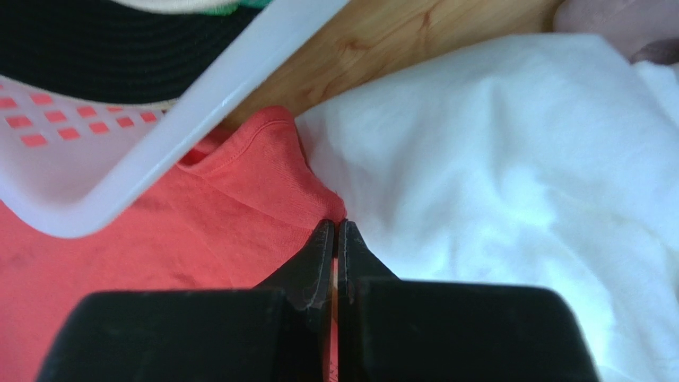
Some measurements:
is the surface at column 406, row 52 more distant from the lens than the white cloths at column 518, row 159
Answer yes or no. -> yes
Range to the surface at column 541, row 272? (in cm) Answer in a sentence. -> I'd estimate 13.9 cm.
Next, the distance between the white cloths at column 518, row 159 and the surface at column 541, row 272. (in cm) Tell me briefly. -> ~4.9 cm
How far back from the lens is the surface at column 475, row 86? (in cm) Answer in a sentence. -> It's about 12.8 cm away.
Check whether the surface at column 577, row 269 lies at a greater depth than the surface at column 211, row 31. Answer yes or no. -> no
